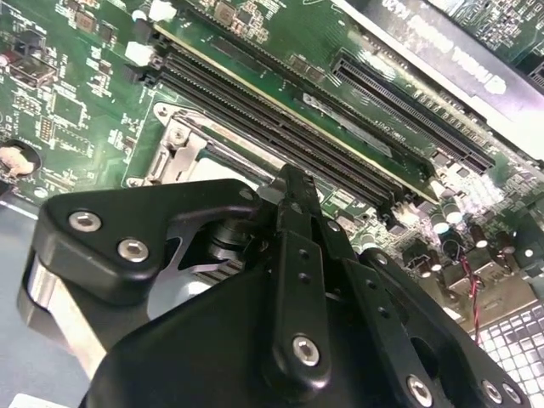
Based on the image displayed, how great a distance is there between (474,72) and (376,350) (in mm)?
67

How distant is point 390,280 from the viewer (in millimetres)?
107

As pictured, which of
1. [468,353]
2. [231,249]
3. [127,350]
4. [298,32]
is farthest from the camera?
[298,32]

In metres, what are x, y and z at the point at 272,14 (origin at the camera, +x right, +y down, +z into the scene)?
(0.001, -0.078, 0.139)

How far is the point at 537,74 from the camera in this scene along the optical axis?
0.425 feet

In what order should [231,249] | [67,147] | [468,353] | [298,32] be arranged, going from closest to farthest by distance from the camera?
[468,353] → [231,249] → [298,32] → [67,147]

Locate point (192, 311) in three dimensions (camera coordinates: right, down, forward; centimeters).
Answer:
(-1.6, 2.2, 6.8)

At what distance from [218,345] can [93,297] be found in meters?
0.028

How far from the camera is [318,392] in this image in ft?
0.195

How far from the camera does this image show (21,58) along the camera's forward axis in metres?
0.158

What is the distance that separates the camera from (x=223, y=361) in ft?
0.202

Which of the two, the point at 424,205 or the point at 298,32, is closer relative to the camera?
the point at 298,32

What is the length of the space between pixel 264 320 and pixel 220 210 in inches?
1.51

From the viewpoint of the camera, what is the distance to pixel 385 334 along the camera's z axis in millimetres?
75

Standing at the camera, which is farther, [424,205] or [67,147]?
[67,147]

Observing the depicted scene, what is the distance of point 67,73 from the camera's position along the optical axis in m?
0.168

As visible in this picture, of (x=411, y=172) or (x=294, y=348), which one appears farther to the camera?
(x=411, y=172)

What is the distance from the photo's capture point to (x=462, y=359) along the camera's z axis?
8.3 cm

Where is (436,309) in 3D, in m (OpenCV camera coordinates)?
(0.050, 0.032, 0.101)

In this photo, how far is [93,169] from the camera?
0.673 feet

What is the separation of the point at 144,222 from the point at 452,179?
0.161 m

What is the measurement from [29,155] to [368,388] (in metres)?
0.220

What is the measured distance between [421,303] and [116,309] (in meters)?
0.084
